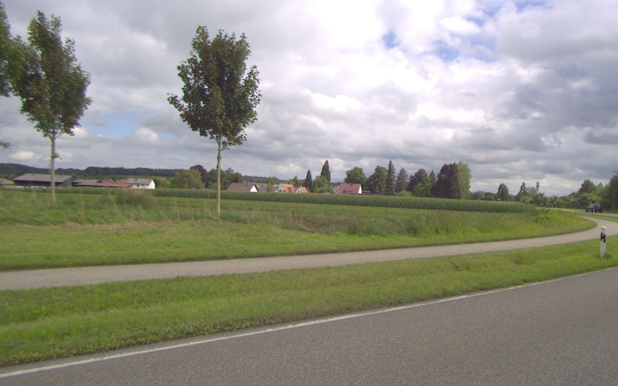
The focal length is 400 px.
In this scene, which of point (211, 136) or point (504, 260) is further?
point (211, 136)

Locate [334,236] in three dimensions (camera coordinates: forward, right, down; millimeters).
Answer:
(15541, 984, 1630)

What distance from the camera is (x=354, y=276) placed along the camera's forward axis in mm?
8870

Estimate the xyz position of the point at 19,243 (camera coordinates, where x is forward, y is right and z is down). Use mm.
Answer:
(10500, -7411, 1237)

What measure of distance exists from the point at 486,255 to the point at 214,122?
34.0ft

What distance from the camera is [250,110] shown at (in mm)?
16558

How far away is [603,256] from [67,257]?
47.4 ft

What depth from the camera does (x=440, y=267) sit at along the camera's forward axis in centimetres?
1032

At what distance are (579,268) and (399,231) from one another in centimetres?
898

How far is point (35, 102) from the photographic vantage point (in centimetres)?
1576

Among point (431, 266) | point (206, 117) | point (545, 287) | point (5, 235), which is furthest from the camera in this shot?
point (206, 117)

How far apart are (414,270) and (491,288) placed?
247 centimetres

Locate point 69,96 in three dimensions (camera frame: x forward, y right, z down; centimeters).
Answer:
(1713, -995, -384)

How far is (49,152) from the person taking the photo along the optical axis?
17154 millimetres

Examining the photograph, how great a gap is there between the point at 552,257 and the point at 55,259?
517 inches

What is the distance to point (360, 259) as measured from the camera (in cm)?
1067

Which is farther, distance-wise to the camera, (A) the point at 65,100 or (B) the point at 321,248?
(A) the point at 65,100

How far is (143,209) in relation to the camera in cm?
1556

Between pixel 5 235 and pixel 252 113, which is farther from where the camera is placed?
pixel 252 113

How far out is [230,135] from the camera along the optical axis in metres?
15.8

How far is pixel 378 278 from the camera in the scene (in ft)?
28.8

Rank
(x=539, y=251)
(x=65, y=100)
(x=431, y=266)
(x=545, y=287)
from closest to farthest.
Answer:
(x=545, y=287)
(x=431, y=266)
(x=539, y=251)
(x=65, y=100)

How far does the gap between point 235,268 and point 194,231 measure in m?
4.45
